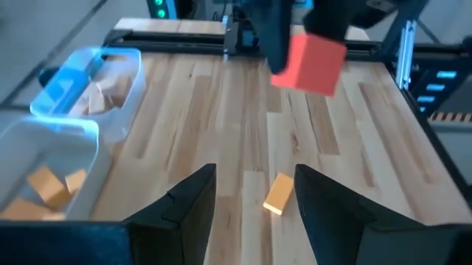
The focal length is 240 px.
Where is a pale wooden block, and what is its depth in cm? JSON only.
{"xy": [48, 186], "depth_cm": 35.0}
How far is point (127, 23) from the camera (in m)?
0.71
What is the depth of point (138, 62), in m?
0.51
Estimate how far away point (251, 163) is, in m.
0.42
